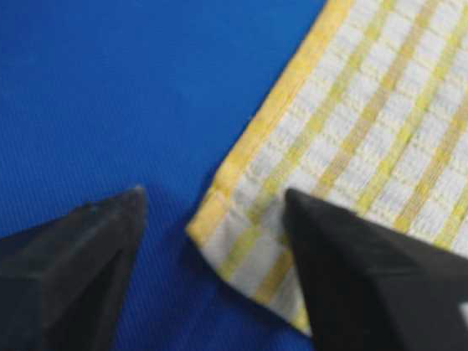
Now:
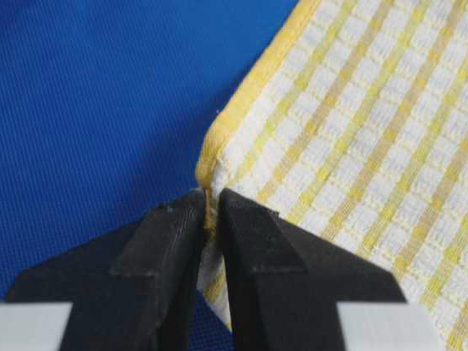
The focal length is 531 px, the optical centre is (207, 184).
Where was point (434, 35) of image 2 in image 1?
out of view
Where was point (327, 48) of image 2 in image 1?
out of view
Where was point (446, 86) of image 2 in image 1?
out of view
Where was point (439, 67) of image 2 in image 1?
out of view
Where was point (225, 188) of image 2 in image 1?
moved
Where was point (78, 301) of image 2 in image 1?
on the gripper
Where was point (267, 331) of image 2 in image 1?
on the gripper
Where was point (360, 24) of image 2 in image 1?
out of view
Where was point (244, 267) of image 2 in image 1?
on the gripper
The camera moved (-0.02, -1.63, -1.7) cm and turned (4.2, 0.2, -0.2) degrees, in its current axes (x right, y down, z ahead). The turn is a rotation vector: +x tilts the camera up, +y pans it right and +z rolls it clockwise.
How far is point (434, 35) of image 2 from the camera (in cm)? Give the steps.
In image 1: out of view, so can't triangulate
Estimated depth ≈ 21.4 cm
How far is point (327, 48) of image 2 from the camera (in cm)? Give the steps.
In image 1: out of view, so can't triangulate
Estimated depth ≈ 21.1 cm
